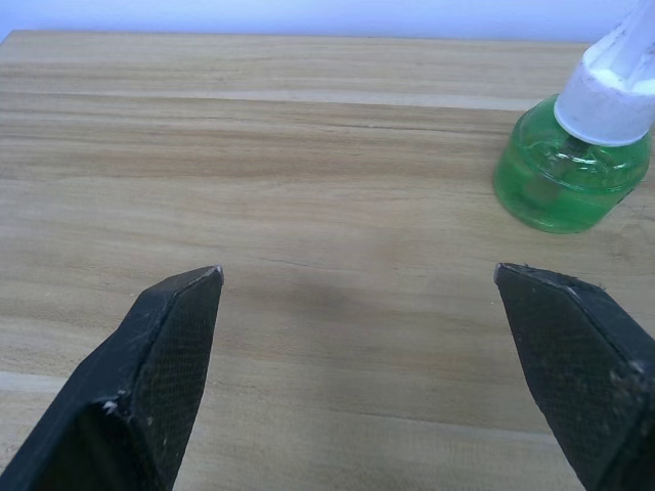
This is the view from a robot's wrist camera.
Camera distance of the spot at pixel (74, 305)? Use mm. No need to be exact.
Depth: 154 millimeters.
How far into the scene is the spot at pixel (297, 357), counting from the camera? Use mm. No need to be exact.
140 millimeters.
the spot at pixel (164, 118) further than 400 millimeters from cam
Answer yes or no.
No.
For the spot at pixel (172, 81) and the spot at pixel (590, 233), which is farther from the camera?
That would be the spot at pixel (172, 81).
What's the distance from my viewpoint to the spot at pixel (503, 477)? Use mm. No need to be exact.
It's roughly 117 millimeters from the lens.
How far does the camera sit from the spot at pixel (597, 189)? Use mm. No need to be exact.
That's 140 millimeters.
